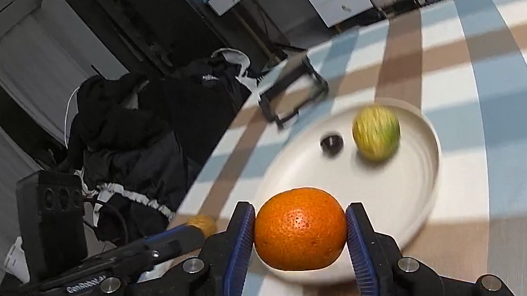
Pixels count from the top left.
### Is the yellow-green fruit seen at column 377, row 124 less broad than 2 centimetres? Write 1 for yes and 0 for no.
0

### Assuming the yellow-green fruit seen at column 377, row 124 stays put, should the cream plate seen at column 398, row 190 be carried down or up in the picture to reach it?
up

### Would moving the yellow-green fruit seen at column 377, row 124 left or right bring it to the horizontal centre of the image?
left

